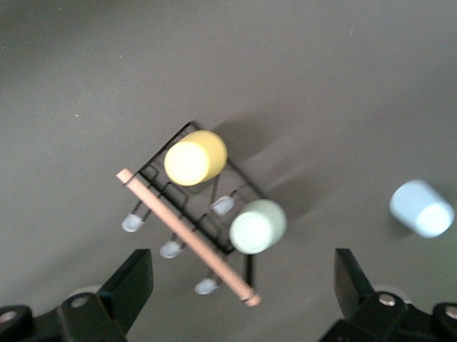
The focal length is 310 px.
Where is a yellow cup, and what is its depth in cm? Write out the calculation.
Position in the image: (197, 157)
Edges: (184, 136), (206, 180)
Span in pixels = sqrt((206 - 184)^2 + (180 - 136)^2) = 49 px
True span ≈ 6.4 cm
Depth = focal length * true span / span in pixels = 310 * 6.4 / 49 = 40.5 cm
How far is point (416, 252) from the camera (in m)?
0.611
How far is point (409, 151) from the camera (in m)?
0.560
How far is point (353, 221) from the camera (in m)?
0.589
